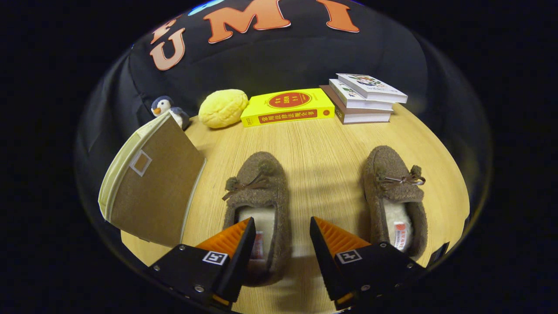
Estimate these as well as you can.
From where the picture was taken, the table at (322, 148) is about 0.298 metres away.
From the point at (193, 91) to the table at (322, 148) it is 0.739 metres.
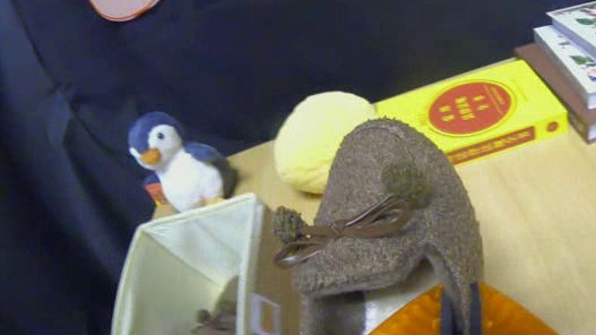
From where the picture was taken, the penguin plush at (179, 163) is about 0.616 metres away.
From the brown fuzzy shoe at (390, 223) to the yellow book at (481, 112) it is 0.399 metres.
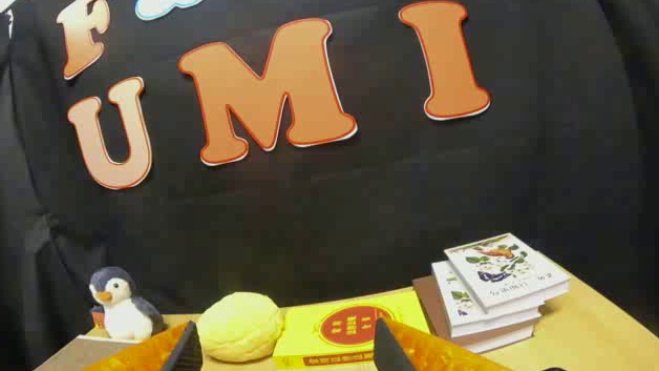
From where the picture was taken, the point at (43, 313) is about 0.732 metres away.
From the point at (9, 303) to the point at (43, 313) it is 0.127 metres.
